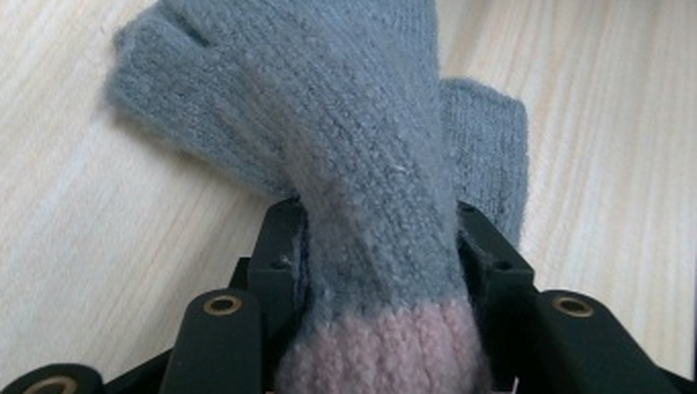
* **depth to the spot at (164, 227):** 4in
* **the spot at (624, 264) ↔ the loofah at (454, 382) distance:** no loofah in view
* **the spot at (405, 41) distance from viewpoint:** 4in
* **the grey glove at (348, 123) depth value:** 3in
